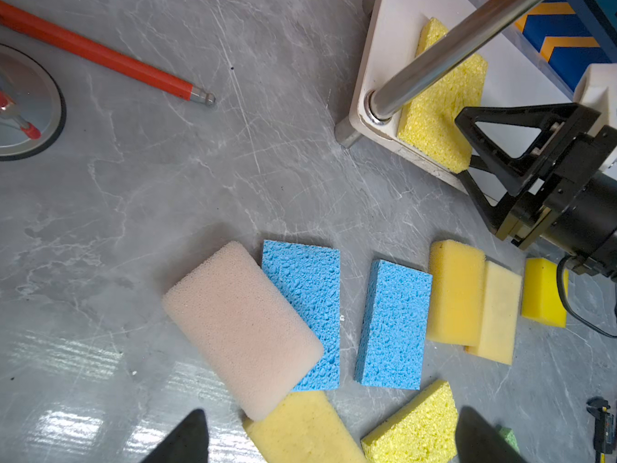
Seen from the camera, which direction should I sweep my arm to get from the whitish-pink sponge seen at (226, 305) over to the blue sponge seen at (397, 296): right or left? Right.
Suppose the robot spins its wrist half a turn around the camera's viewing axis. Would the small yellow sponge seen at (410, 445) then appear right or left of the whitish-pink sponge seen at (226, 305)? Left.
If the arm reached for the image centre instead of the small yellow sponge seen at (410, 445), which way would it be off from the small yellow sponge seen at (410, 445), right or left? Left.
